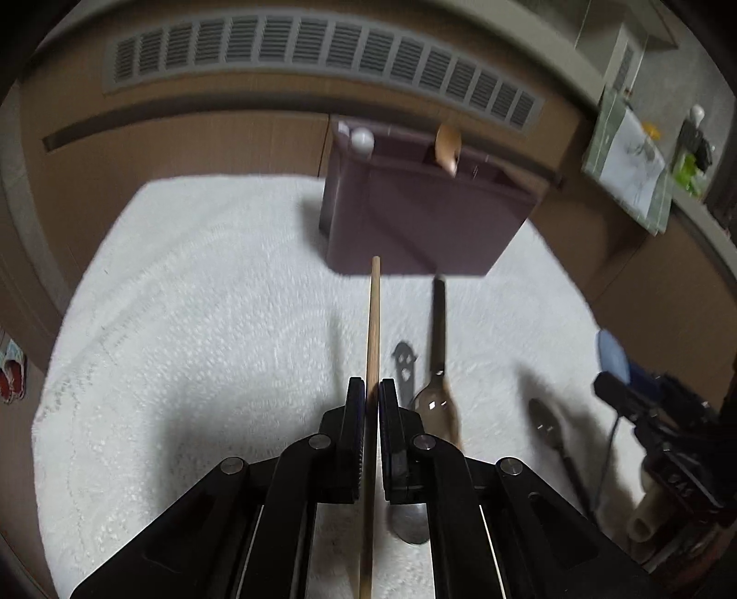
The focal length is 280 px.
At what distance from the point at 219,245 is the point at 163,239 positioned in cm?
6.2

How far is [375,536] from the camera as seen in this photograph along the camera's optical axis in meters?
0.118

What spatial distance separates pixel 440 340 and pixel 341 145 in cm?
16.1

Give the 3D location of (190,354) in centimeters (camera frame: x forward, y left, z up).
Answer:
(15.6, 11.6, -2.7)

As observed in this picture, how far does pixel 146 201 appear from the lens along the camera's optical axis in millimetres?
234

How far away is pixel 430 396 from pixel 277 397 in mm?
96

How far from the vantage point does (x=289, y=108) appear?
0.261 m

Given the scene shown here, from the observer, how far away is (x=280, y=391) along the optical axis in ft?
0.526

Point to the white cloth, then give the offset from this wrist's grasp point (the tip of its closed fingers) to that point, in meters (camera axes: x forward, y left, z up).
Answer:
(207, 300), offset (0.053, 0.118, 0.043)

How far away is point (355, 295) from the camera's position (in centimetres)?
22.6

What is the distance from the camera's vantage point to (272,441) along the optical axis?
14.0 cm

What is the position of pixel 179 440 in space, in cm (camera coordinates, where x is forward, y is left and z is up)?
(12.1, 10.7, -7.3)

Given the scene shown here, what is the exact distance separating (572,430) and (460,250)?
0.652 ft

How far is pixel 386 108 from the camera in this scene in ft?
0.921

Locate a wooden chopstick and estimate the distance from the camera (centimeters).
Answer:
(374, 332), 14.6 centimeters

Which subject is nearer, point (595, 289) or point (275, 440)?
point (275, 440)

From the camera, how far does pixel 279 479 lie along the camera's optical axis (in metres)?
0.061

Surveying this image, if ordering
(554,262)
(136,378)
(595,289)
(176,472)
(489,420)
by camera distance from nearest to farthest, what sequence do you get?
(176,472) < (136,378) < (489,420) < (554,262) < (595,289)

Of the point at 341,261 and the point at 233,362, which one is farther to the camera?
the point at 341,261
